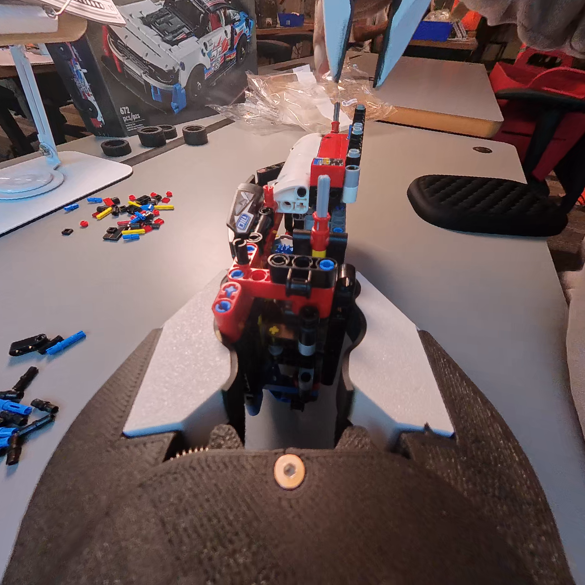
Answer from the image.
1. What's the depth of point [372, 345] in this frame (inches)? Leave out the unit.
3.3
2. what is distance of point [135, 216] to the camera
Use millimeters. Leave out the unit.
305
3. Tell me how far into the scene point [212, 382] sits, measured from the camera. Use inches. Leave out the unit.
2.8
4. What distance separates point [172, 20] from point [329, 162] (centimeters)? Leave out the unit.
60.3
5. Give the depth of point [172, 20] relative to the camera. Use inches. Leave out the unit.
18.5
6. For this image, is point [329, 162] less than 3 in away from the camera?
Nope.
